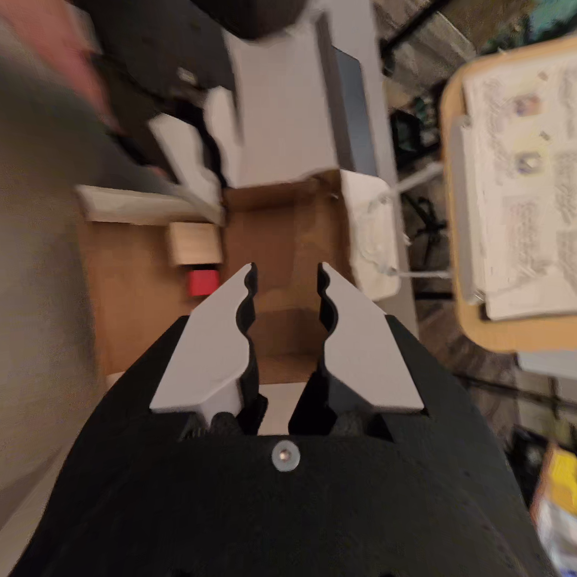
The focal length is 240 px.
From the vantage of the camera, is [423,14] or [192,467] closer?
[192,467]

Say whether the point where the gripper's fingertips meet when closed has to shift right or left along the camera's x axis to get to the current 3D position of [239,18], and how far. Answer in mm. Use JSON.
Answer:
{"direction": "left", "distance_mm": 18}

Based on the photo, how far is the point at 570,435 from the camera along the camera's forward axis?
13.894 feet

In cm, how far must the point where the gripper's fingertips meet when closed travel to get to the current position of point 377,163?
43.2

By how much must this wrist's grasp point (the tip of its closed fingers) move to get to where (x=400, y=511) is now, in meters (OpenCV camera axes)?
(0.019, 0.054, -0.110)

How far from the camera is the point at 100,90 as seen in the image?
13.6 cm

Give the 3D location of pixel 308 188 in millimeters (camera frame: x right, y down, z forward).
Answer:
(16, -81, 197)

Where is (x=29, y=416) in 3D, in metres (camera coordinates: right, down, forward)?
(-0.202, 0.100, 0.189)

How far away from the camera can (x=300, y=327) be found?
22.7 centimetres

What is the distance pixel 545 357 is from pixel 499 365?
767mm

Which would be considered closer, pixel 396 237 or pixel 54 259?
pixel 54 259

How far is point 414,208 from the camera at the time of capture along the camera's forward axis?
184.4 centimetres

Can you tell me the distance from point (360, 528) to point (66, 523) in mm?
52

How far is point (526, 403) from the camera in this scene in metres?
3.951

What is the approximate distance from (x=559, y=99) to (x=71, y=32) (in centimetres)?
44.3

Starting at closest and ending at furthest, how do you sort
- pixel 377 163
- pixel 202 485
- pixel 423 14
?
1. pixel 202 485
2. pixel 377 163
3. pixel 423 14

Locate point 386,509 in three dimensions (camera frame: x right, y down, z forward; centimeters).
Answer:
(1.7, 3.9, 4.3)

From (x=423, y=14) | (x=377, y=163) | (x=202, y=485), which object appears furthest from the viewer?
(x=423, y=14)

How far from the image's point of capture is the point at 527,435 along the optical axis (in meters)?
2.170

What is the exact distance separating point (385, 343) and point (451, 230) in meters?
0.296

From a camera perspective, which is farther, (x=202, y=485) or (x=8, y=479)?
(x=8, y=479)

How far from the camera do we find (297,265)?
223 millimetres

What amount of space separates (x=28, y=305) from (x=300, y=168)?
13.28 inches

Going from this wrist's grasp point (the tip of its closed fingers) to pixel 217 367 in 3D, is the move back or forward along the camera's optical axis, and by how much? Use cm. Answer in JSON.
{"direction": "back", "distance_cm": 8.0}

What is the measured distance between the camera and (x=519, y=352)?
369.8 cm

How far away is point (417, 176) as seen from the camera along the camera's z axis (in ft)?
1.180

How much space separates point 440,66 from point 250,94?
10.955 ft
